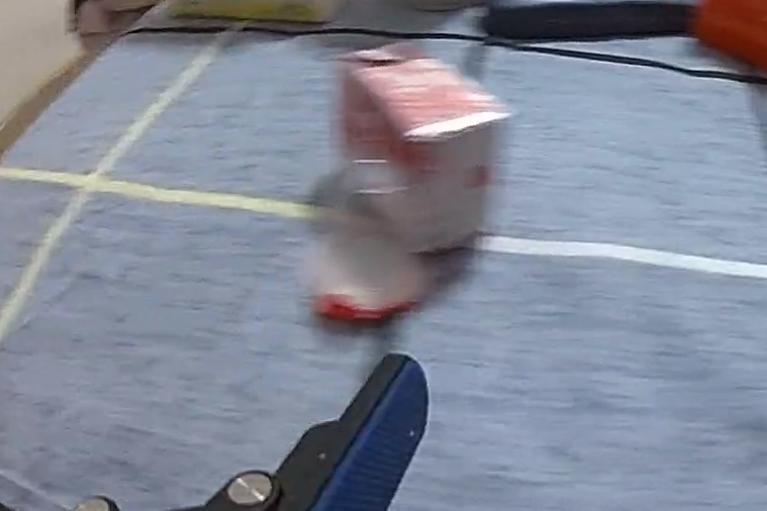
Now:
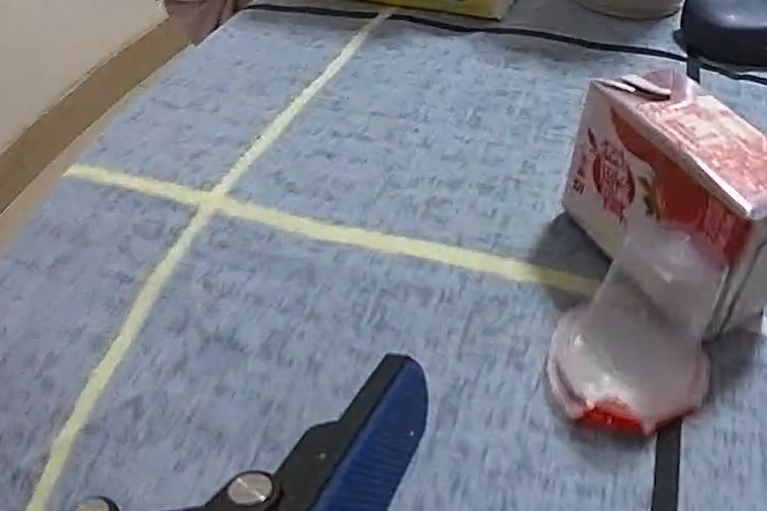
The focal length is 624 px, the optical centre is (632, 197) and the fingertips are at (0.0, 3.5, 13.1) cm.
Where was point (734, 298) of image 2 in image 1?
[433, 216]
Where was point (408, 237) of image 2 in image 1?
[223, 194]
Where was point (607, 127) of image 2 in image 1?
[346, 91]
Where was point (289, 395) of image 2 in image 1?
[133, 309]
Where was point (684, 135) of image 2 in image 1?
[383, 87]
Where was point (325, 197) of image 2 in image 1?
[169, 171]
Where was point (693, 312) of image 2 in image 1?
[405, 228]
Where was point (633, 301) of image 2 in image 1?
[372, 226]
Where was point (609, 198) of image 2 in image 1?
[353, 147]
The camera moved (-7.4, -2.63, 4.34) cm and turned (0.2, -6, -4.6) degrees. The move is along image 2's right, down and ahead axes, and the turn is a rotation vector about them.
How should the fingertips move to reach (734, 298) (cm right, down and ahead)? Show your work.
In image 1: (433, 216)
Lens distortion: small
Corrected for the turn = (433, 216) rotated by (-0.2, 6, 4.6) degrees = (502, 205)
Shift in x = 502 - 734 = -232 px
Pixels from centre = 502 - 632 = -130 px
Depth = (focal length × move right - pixels from centre × move ahead) / shift = (624 × (-7.4) - (-130) × 4.34) / (-232) = (-4617.6 - (-564.2)) / (-232) = -4053.4 / (-232) = 17.5 cm
Right of the camera = (x - centre x) × depth / focal length = (734 - 632) × 17.5 / 624 = 2.9 cm
Down from the camera = (y - centre y) × depth / focal length = (298 - 197) × 17.5 / 624 = 2.8 cm
Offset = (right, down, depth) - fingertips = (2.9, 2.8, 17.5) - (0.0, 3.5, 13.1) = (2.9, -0.7, 4.4) cm
Between the fingers? no
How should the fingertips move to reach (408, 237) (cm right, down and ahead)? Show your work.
In image 1: (223, 194)
Lens distortion: too large to triangulate
Estimated depth ≈ 19.3 cm
Right of the camera ≈ -7.3 cm
Down from the camera ≈ 1.3 cm
Offset = (right, down, depth) - fingertips = (-7.3, 1.3, 19.3) - (0.0, 3.5, 13.1) = (-7.3, -2.2, 6.2) cm
Between the fingers? no
